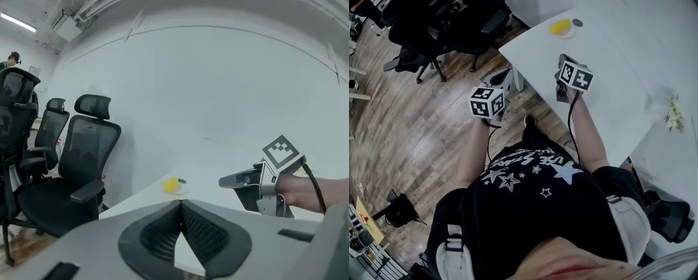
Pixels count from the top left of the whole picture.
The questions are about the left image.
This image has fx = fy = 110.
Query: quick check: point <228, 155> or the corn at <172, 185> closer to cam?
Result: corn at <172, 185>
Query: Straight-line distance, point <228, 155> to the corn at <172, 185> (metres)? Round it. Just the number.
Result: 0.45
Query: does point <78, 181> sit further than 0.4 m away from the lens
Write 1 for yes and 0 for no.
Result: 1
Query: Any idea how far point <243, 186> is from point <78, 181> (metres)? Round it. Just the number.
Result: 1.08
